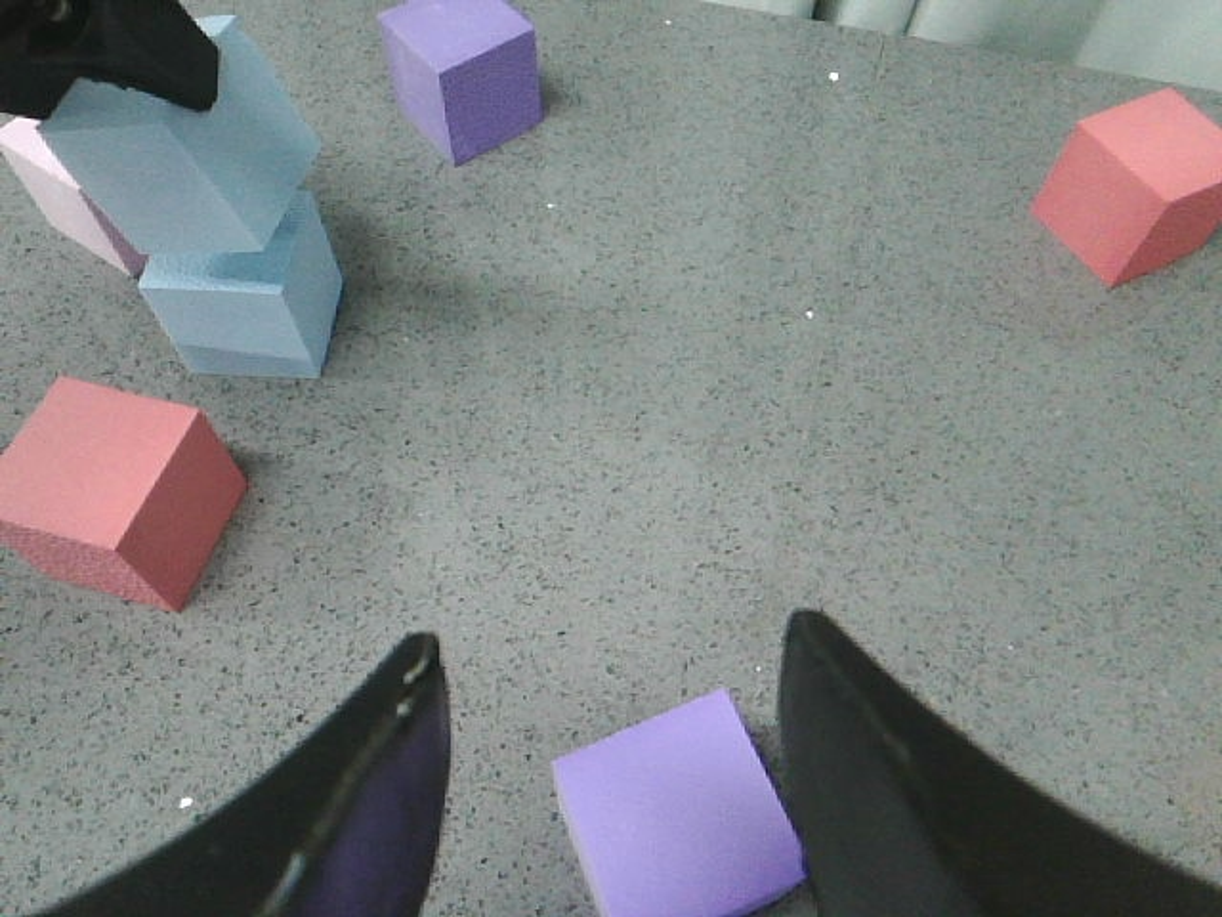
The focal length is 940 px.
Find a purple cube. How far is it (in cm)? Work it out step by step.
Pixel: (680, 831)
Opposite edges: (582, 866), (770, 785)
Size in pixels = sqrt((770 - 582)**2 + (866 - 785)**2) = 205 px
Actual size ~ 6.2 cm
Distance from the camera = focal length * actual size / size in pixels = 940 * 6.2 / 205 = 28.4 cm
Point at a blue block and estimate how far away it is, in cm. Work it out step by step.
Pixel: (184, 180)
Opposite edges: (108, 212), (277, 82)
Size in pixels = sqrt((277 - 108)**2 + (212 - 82)**2) = 213 px
Actual size ~ 7.9 cm
Distance from the camera = focal length * actual size / size in pixels = 940 * 7.9 / 213 = 34.9 cm
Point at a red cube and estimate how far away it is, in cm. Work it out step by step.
Pixel: (121, 486)
Opposite edges: (89, 587), (144, 398)
Size in pixels = sqrt((144 - 89)**2 + (587 - 398)**2) = 197 px
Actual size ~ 7.9 cm
Distance from the camera = focal length * actual size / size in pixels = 940 * 7.9 / 197 = 37.7 cm
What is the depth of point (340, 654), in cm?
37.3
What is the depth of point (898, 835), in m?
0.079
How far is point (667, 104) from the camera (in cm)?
54.9
